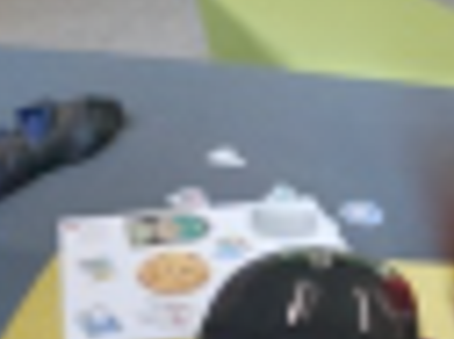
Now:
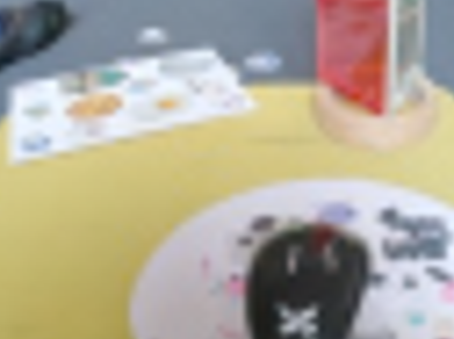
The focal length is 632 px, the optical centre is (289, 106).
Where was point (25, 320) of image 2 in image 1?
out of view
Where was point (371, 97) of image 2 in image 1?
out of view
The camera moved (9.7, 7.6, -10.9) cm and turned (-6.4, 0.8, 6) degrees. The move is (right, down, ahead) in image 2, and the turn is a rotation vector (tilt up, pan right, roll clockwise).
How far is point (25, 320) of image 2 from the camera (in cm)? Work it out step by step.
Match in image 1: out of view, so can't triangulate
Depth ~ 33.4 cm
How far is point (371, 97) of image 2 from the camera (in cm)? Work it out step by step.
Match in image 1: out of view, so can't triangulate
Depth ~ 47.0 cm
